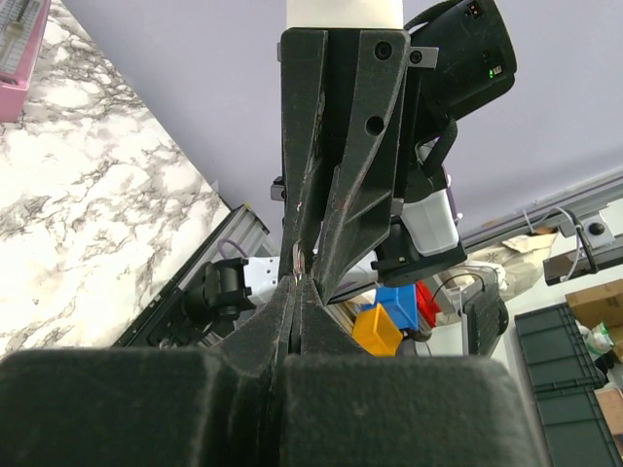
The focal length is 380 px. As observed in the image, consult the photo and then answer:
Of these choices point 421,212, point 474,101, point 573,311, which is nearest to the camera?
point 474,101

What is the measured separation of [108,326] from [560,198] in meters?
0.772

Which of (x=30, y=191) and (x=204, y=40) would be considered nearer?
(x=30, y=191)

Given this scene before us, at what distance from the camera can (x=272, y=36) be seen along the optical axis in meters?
0.681

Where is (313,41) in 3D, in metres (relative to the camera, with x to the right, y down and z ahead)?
(0.000, -0.090, 0.173)

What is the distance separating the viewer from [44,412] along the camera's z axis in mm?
30

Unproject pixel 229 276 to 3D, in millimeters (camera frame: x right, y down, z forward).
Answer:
(-126, 58, 568)

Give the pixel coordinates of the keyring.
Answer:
(297, 259)

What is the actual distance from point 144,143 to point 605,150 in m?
0.819

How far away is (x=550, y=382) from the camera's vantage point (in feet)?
7.255

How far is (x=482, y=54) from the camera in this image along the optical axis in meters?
0.231

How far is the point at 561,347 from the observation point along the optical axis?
232.6 cm

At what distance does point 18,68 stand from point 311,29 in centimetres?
49.3

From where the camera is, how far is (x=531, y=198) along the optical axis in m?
0.716

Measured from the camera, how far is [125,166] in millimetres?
661

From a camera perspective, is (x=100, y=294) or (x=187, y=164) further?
(x=187, y=164)

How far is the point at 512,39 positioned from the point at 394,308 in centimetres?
74.7

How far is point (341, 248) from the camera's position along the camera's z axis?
0.552 feet
